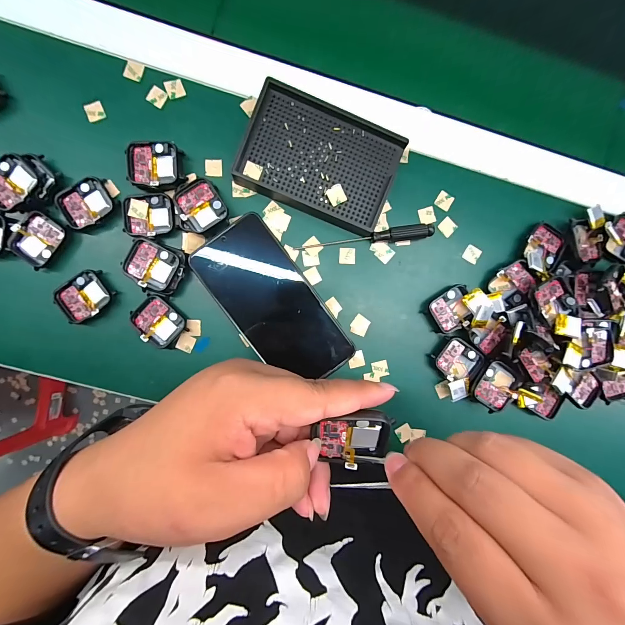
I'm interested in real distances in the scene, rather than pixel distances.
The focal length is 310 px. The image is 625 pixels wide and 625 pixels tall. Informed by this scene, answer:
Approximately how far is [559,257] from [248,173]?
309mm

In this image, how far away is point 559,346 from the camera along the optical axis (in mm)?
272

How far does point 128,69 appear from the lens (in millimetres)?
278

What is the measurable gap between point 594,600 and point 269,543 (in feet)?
0.508

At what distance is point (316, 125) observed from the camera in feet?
0.908

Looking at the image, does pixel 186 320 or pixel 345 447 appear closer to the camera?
pixel 345 447

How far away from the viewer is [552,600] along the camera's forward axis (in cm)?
10.6

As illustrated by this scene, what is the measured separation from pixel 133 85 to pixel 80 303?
205mm

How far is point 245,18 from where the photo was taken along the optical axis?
0.306m

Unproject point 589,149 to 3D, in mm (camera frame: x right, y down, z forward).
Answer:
(290, -171, 320)

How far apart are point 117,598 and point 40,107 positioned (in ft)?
1.245

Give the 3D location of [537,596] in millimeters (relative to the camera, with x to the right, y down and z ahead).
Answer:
(80, 101, 108)

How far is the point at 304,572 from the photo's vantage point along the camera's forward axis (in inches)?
6.96

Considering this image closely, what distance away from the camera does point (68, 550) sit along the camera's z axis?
0.486ft

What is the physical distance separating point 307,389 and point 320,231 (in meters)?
0.186

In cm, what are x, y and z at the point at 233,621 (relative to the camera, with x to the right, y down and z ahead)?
(-3.8, 14.8, 14.6)

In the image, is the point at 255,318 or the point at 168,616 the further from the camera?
the point at 255,318

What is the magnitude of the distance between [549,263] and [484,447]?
244 millimetres

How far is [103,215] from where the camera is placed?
0.897 feet

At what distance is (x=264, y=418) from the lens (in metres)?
0.140

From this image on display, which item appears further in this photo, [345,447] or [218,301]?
[218,301]
